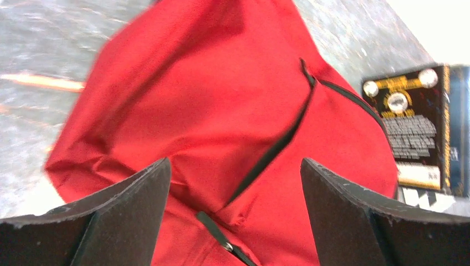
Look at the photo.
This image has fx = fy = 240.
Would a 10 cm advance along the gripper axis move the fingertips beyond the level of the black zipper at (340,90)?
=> nope
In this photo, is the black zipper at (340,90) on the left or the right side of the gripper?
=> right
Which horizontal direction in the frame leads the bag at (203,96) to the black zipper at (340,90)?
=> right
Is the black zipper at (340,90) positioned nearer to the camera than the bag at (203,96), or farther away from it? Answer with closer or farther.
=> farther
